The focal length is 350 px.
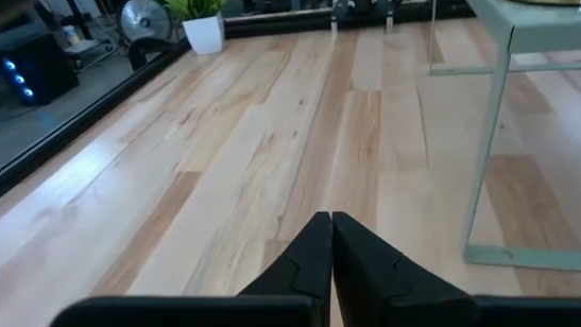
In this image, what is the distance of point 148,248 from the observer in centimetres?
29.3

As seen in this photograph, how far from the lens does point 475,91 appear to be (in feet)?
1.389

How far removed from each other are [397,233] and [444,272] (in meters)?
0.045

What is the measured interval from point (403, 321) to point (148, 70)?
2.269 feet

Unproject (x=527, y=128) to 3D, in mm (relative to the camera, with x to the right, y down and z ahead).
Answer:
(245, -36, 346)

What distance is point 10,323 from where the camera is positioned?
0.835ft

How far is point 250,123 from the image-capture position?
0.446 meters

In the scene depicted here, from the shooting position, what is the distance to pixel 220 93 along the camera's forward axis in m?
0.541

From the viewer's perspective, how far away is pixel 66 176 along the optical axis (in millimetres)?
410

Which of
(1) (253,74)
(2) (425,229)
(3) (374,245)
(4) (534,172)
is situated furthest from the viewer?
(1) (253,74)

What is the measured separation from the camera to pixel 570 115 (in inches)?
13.89

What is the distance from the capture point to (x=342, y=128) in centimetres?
40.1

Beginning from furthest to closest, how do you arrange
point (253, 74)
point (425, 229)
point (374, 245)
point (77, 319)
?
point (253, 74)
point (425, 229)
point (374, 245)
point (77, 319)

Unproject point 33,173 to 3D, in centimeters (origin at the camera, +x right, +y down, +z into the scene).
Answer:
(-31.4, 1.3, 42.6)

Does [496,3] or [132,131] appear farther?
[132,131]

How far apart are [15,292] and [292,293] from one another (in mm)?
322

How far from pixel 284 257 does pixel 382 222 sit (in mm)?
219

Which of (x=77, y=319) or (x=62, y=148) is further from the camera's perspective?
(x=62, y=148)

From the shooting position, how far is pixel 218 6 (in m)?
0.690

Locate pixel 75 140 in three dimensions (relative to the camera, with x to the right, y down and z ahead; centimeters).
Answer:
(-29.7, -3.2, 48.3)

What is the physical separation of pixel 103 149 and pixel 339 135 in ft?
0.998

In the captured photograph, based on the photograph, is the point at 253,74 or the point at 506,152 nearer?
the point at 506,152

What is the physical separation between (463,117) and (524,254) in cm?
19.2
